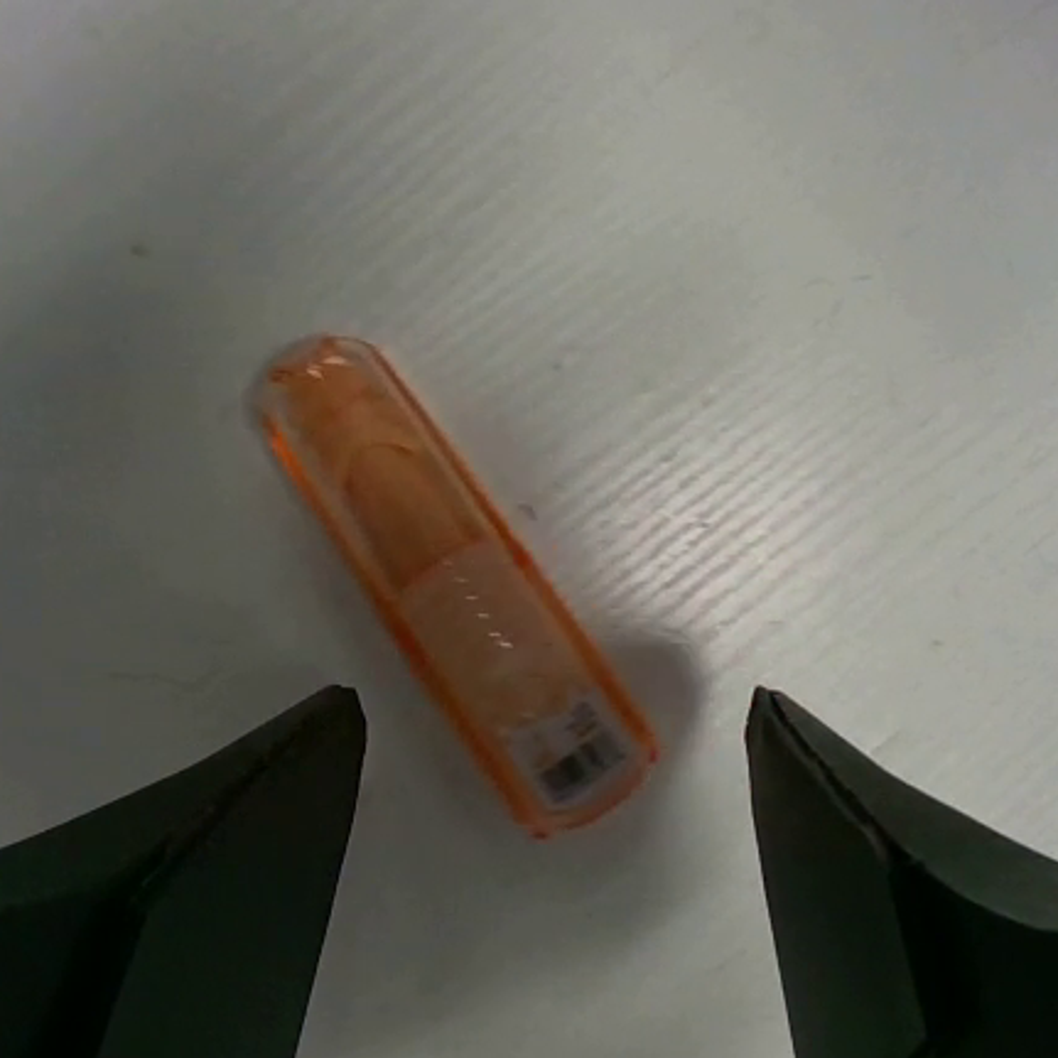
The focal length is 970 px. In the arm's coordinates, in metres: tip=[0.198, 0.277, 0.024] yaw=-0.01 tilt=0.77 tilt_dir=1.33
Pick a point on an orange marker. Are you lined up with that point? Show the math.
Orange marker: at (506, 661)
Where the gripper would land, going straight down: (551, 710)
Offset right in the image ≈ -0.007 m
Offset up in the image ≈ 0.008 m
Image right, in the arm's axes = (cos(yaw), sin(yaw)) = (cos(-0.01), sin(-0.01)) = (1.000, -0.010)
Image up, in the arm's axes = (-sin(yaw), cos(yaw)) = (0.010, 1.000)
Move = offset right · image right + offset up · image up = -0.007 · (1.000, -0.010) + 0.008 · (0.010, 1.000) = (-0.007, 0.008) m
Goal = tip + move = (0.198, 0.277) + (-0.007, 0.008) = (0.191, 0.285) m
Length of the move = √((-0.007)² + 0.008²) = 0.011 m
Lined up (within 0.02 m)? 0.011 < 0.02, so yes
